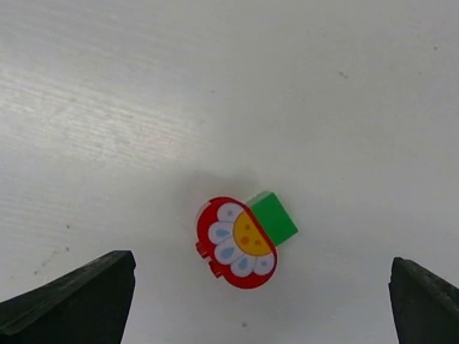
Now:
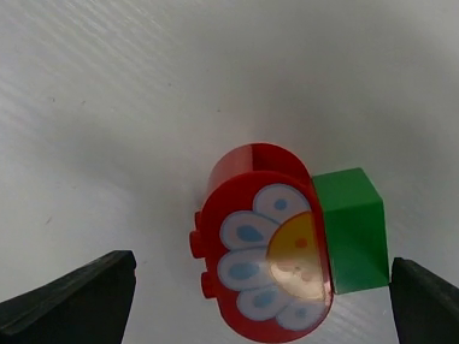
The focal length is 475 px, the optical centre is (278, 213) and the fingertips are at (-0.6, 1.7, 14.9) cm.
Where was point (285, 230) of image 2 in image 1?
[237, 224]
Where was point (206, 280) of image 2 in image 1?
[212, 266]
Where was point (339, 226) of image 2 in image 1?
[260, 211]
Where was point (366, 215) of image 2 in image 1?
[270, 200]
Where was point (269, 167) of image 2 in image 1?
[219, 203]
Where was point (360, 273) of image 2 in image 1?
[282, 230]
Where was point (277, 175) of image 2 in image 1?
[223, 200]
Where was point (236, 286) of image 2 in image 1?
[227, 262]
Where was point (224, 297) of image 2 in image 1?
[224, 270]
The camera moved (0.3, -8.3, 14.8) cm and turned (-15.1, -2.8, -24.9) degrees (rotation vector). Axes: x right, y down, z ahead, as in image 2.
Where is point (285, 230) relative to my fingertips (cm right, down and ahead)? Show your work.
Match in image 1: (237, 224)
Lens distortion: small
Corrected for the turn = (237, 224) rotated by (15.1, 2.8, 24.9) degrees = (285, 87)
Disparity in y = 87 − 230 = -143 px
Pixels from centre = 87 − 213 = -126 px
Depth = (focal length × move down − pixels from centre × move ahead) / disparity = (475 × (-8.3) − (-126) × 14.8) / (-143) = (-3942.5 − (-1864.8)) / (-143) = -2077.7 / (-143) = 14.5 cm
Right of the camera = (x − centre x) × depth / focal length = (285 − 278) × 14.5 / 475 = 0.2 cm
Down from the camera = (y − centre y) × depth / focal length = (230 − 213) × 14.5 / 475 = 0.5 cm
Offset = (right, down, depth) − fingertips = (0.2, 0.5, 14.5) − (-0.6, 1.7, 14.9) = (0.8, -1.2, -0.4) cm
Between the fingers? maybe
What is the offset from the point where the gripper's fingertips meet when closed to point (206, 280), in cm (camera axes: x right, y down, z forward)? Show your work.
Match in image 1: (212, 266)
Lens distortion: small
Corrected for the turn = (212, 266) rotated by (15.1, 2.8, 24.9) degrees = (245, 116)
Disparity in y = 116 − 280 = -164 px
Pixels from centre = 116 − 213 = -97 px
Depth = (focal length × move down − pixels from centre × move ahead) / disparity = (475 × (-8.3) − (-97) × 14.8) / (-164) = (-3942.5 − (-1435.6)) / (-164) = -2506.9 / (-164) = 15.3 cm
Right of the camera = (x − centre x) × depth / focal length = (206 − 278) × 15.3 / 475 = -2.3 cm
Down from the camera = (y − centre y) × depth / focal length = (280 − 213) × 15.3 / 475 = 2.2 cm
Offset = (right, down, depth) − fingertips = (-2.3, 2.2, 15.3) − (-0.6, 1.7, 14.9) = (-1.7, 0.5, 0.4) cm
Between the fingers? yes
